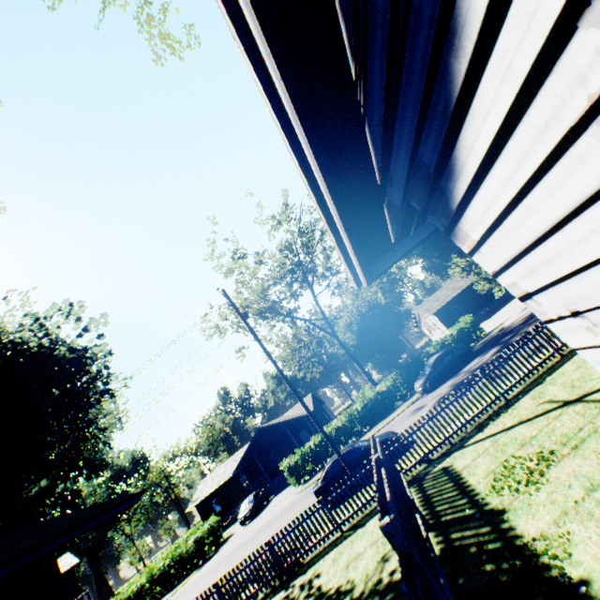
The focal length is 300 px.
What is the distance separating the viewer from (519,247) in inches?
71.5

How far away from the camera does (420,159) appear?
2035mm

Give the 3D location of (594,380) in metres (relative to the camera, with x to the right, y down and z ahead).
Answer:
(7.67, 2.09, 7.81)

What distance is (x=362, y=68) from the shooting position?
1.91m

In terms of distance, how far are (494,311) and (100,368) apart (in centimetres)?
4115

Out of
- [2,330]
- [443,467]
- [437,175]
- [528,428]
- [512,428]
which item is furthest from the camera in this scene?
[2,330]

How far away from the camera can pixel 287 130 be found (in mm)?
2045

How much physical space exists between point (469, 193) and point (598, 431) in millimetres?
7308

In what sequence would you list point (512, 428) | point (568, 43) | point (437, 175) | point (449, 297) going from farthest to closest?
point (449, 297)
point (512, 428)
point (437, 175)
point (568, 43)

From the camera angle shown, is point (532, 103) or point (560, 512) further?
point (560, 512)

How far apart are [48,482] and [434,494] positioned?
22.4m

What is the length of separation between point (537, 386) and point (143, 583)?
34.5m

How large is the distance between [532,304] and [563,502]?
547cm

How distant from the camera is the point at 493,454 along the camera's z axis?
8133 mm

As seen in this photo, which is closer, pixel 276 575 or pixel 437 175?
pixel 437 175

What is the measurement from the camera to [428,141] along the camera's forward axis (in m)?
1.85

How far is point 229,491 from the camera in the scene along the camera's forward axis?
39.9m

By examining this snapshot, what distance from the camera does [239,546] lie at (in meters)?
21.4

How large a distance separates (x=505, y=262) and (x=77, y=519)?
6.08 meters

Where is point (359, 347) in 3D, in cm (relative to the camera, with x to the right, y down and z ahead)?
(1368, 1088, 6894)

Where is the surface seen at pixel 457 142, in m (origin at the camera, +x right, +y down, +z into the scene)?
(0.88, -0.88, 1.66)

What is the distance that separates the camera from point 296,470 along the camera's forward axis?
2583 centimetres

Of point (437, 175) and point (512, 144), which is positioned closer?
point (512, 144)
